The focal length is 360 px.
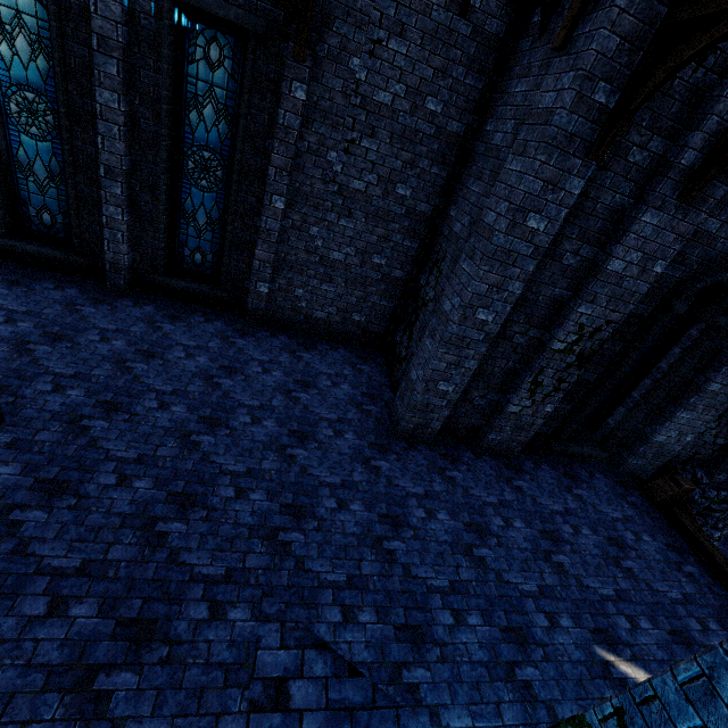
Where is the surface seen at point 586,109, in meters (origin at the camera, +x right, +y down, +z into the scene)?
(2.65, -3.03, 4.34)

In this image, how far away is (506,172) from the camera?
17.1 feet

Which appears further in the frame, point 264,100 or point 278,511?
point 264,100

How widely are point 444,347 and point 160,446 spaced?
4.66m

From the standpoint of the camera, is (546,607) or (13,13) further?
(13,13)

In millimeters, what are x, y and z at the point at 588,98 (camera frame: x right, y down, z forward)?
(2642, -3124, 4281)

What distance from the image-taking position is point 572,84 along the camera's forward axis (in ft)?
13.8

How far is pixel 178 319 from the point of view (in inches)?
321

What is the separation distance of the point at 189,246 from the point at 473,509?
26.7ft

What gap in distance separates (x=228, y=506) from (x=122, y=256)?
6.12 metres

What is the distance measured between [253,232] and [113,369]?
396cm

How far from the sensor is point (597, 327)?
20.3 feet

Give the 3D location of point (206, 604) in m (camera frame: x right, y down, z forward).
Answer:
(-1.73, 2.64, 4.00)

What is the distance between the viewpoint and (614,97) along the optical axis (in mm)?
4301

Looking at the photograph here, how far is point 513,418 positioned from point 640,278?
10.4ft

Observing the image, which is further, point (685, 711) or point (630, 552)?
point (630, 552)

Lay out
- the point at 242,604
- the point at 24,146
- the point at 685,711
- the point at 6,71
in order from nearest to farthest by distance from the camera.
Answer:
the point at 685,711 < the point at 242,604 < the point at 6,71 < the point at 24,146

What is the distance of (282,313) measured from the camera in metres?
9.03

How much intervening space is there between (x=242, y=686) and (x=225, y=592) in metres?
0.90

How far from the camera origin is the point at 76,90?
253 inches

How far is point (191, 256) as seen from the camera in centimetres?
846

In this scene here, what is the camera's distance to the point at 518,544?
6.04m

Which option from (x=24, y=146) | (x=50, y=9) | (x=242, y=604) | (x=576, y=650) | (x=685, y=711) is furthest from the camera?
(x=24, y=146)
